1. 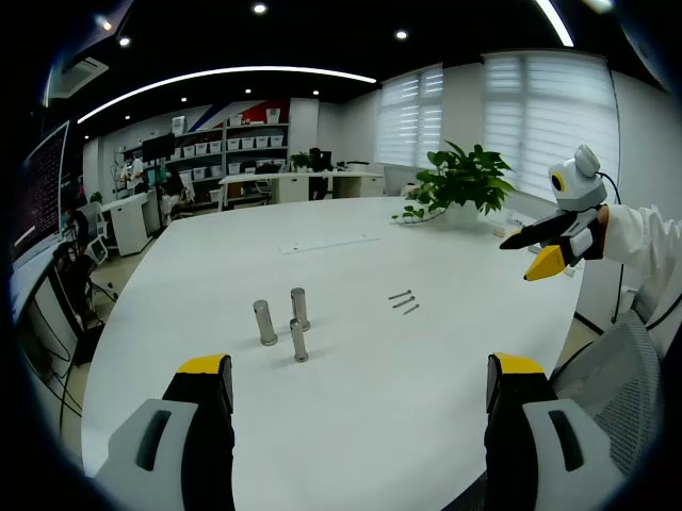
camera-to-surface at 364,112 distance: 388.4 centimeters
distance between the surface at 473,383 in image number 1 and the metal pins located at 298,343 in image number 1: 22.1 centimeters
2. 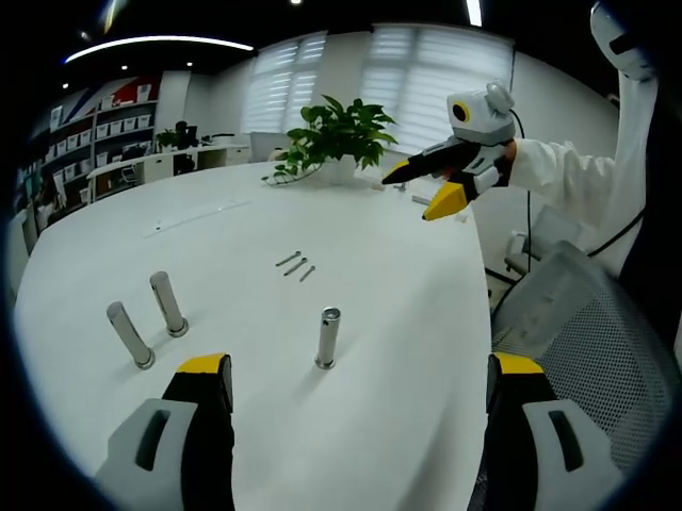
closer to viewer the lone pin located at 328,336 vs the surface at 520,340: the lone pin located at 328,336
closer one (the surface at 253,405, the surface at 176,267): the surface at 253,405
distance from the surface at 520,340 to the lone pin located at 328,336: 24.7 centimeters
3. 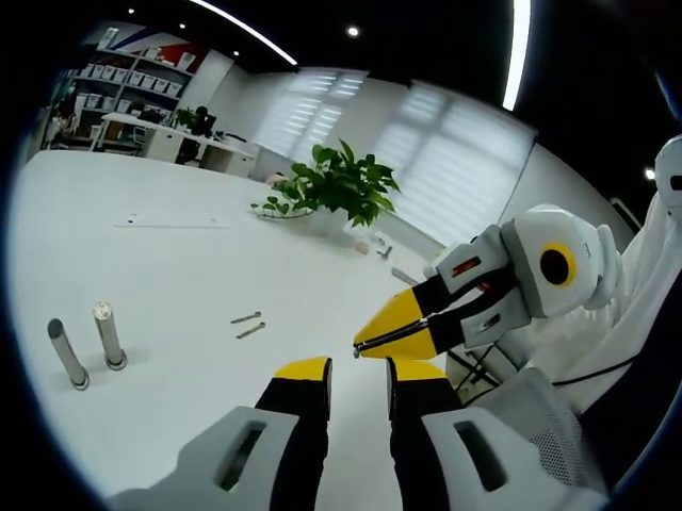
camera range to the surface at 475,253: 14.0 centimeters
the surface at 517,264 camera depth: 12.9 centimeters
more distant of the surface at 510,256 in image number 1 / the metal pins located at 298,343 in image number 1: the surface at 510,256 in image number 1
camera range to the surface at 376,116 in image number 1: 359.0 centimeters
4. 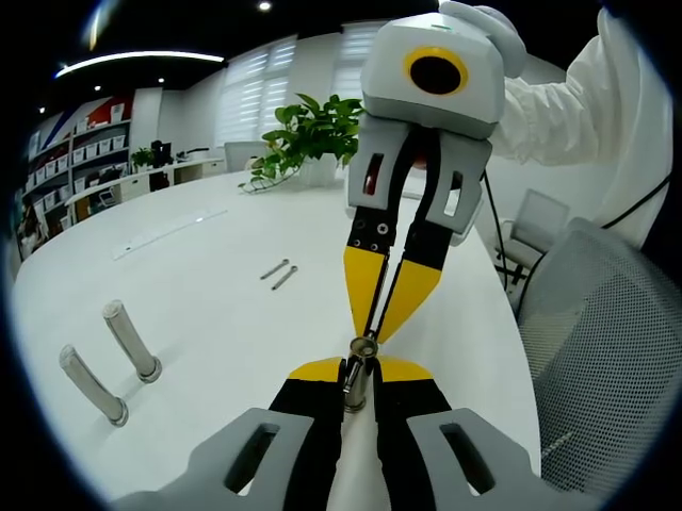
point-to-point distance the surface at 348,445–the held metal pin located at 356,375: 5.5 centimeters
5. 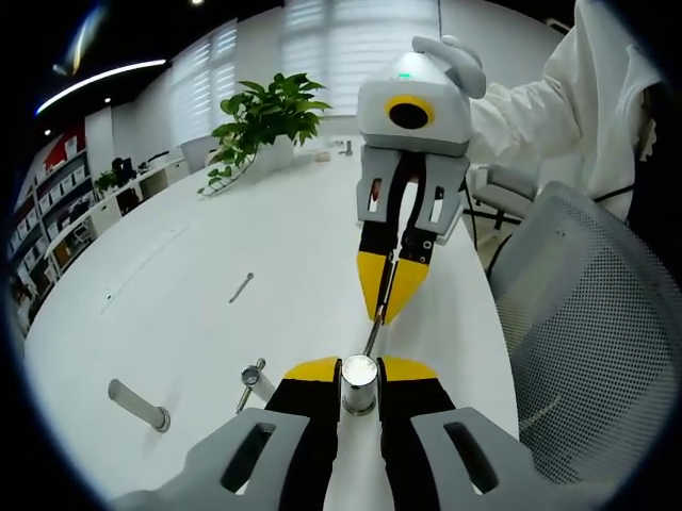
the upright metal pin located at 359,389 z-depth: 11.1 centimeters
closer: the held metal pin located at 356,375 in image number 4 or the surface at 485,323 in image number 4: the held metal pin located at 356,375 in image number 4
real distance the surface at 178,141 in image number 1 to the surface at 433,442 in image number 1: 508.7 centimeters
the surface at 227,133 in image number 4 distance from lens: 291.7 centimeters
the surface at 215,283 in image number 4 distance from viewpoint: 22.1 centimeters
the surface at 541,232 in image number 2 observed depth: 150.0 centimeters
